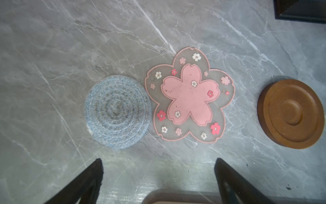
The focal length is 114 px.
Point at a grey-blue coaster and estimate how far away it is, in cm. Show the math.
Position in the image: (117, 112)
Edges: (86, 97), (149, 124)
Span in the image = √((149 - 86)² + (124 - 97)²) = 69 px
Actual span ≈ 10.8 cm
Distance from the camera = focal length · actual span / span in the image = 114 · 10.8 / 69 = 17.8 cm
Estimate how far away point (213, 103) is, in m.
0.195
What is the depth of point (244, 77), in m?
0.205
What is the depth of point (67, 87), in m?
0.184
